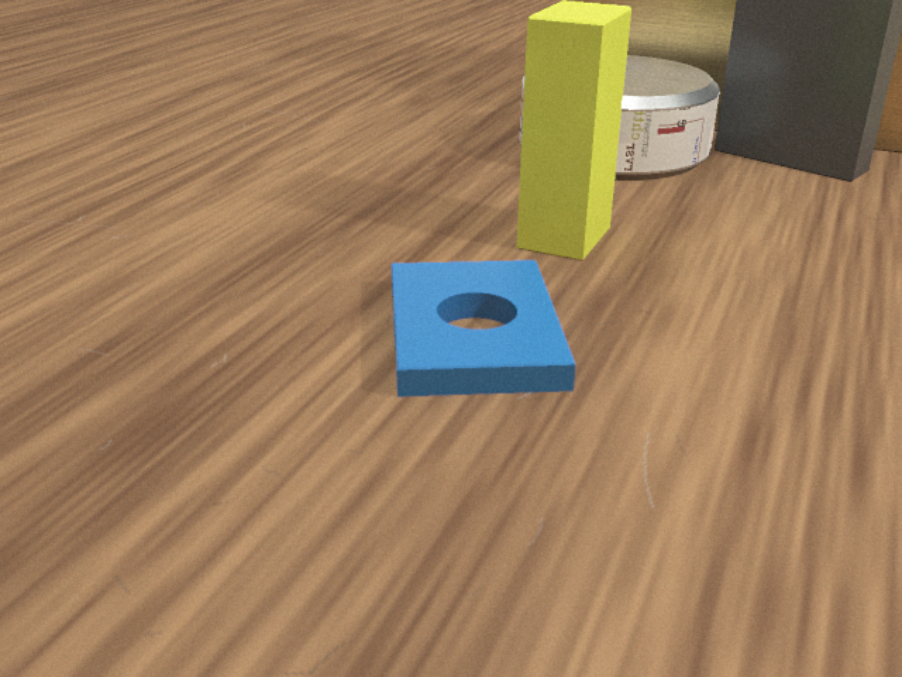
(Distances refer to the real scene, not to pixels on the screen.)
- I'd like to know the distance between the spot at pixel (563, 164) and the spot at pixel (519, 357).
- 9.0 cm
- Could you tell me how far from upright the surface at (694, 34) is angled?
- 0°
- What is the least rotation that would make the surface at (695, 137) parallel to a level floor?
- 90°
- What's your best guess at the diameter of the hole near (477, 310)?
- 2.3 cm
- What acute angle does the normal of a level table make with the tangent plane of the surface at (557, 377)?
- 0°
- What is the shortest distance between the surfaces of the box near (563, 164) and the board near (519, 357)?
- 2.3 cm
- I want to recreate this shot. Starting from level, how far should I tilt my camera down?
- 29°
